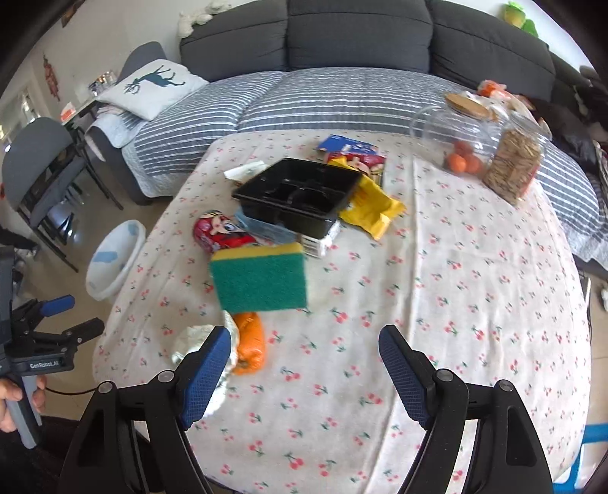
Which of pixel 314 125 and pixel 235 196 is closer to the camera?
pixel 235 196

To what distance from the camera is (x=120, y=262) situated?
0.439 meters

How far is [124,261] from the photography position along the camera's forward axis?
450 millimetres

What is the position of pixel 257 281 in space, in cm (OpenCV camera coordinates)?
(-4.4, 1.2, 20.9)

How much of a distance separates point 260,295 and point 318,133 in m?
0.364

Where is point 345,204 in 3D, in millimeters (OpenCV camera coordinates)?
(39, -62, 222)

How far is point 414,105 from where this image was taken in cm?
37.5

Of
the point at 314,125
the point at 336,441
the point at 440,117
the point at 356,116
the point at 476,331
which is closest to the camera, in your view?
the point at 336,441

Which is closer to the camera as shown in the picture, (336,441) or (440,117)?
(336,441)

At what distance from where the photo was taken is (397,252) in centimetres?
25.8

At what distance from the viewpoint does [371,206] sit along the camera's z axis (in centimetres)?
27.5

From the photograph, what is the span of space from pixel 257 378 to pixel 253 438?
61 mm

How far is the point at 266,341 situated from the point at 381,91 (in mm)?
561

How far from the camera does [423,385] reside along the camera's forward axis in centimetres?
6.5

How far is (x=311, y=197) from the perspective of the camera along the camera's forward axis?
0.822 ft

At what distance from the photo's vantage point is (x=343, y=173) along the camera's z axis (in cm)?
26.8

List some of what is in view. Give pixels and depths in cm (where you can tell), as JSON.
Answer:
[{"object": "black plastic tray", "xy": [300, 198], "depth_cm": 24.9}, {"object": "yellow wrapper", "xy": [372, 205], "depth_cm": 27.3}, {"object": "tissue", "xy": [198, 338]}, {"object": "yellow-green sponge", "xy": [262, 277], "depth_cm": 20.8}, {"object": "striped cover", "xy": [323, 99], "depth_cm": 43.3}, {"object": "orange wrapper", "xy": [249, 342], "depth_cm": 20.5}]

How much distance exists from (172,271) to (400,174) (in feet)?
1.219
